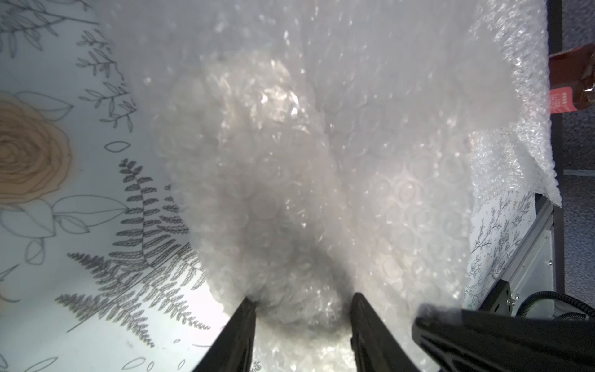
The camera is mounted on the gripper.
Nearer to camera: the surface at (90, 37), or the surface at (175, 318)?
The surface at (90, 37)
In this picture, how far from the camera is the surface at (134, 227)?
104 mm
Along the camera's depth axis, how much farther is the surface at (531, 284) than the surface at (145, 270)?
286 mm
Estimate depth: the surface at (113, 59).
93 mm
